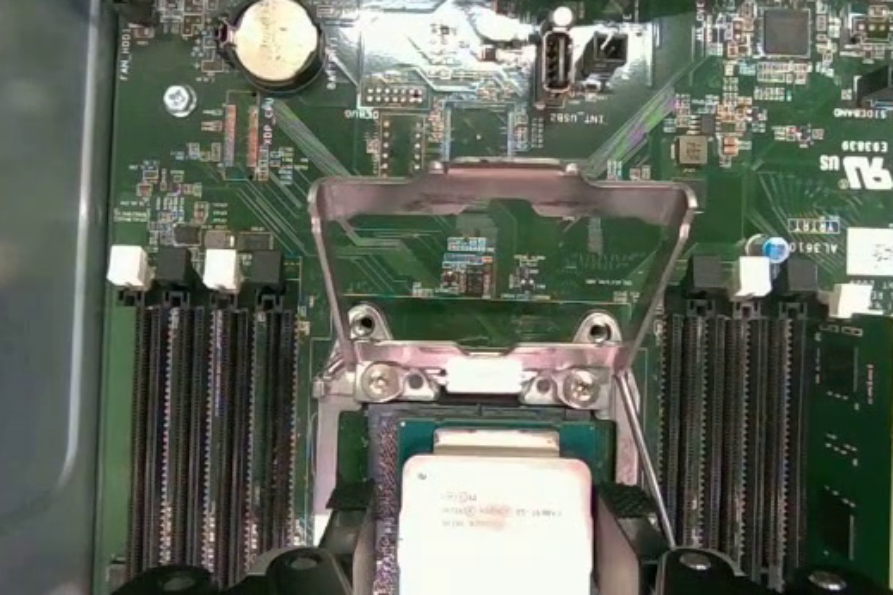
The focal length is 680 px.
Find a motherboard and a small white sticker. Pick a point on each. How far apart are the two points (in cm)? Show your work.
Motherboard: pixel (467, 50), depth ≈ 16.7 cm
Small white sticker: pixel (874, 253), depth ≈ 16.5 cm
Offset in the image plane ≈ 11.2 cm
Depth offset = 16.7 - 16.5 = 0.2 cm
Total distance = √(offset in the image plane² + depth offset²) = √(11.2² + 0.2²) = 11.2 cm
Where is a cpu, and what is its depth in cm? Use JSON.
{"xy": [492, 549], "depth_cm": 14.7}
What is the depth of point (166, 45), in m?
0.166
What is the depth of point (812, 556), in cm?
15.6
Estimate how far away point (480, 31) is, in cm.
16.7
